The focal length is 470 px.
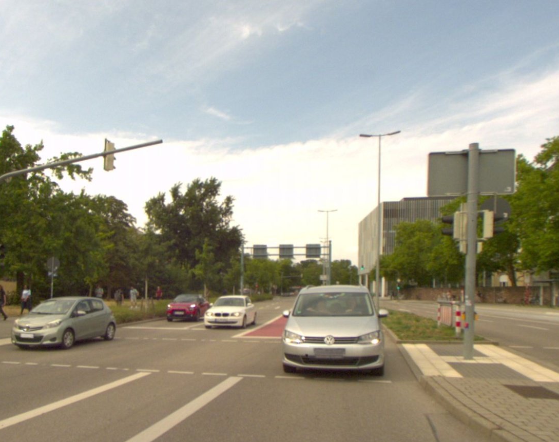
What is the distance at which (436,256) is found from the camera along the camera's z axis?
69.2 m

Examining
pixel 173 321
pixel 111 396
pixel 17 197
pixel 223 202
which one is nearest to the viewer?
pixel 111 396

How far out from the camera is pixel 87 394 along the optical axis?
7.08 metres

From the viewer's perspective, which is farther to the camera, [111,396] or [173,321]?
[173,321]

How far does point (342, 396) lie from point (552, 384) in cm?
369

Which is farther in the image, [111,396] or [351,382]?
[351,382]

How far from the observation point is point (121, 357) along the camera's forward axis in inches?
442

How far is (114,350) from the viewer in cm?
1253

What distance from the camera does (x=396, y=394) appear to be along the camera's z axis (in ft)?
25.0

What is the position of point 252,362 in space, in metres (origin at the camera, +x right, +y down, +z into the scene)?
(-0.70, 3.30, 10.75)

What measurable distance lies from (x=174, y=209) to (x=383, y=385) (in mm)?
64275

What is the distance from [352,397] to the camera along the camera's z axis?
7.35m

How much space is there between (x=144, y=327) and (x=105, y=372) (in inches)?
475

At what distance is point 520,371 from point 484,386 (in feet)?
6.47

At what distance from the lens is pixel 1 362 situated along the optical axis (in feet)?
33.2

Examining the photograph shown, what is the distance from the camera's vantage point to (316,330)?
8.78 metres

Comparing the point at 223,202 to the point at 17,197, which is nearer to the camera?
the point at 17,197

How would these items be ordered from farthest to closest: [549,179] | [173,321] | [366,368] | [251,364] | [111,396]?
1. [549,179]
2. [173,321]
3. [251,364]
4. [366,368]
5. [111,396]

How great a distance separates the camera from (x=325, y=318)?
9671 mm

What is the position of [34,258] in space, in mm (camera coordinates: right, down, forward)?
(-15801, 2174, 27412)

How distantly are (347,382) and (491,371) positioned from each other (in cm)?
303

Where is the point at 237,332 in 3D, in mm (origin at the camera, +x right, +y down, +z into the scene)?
(-1767, 4347, 17913)

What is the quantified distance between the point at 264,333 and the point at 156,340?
14.1 feet
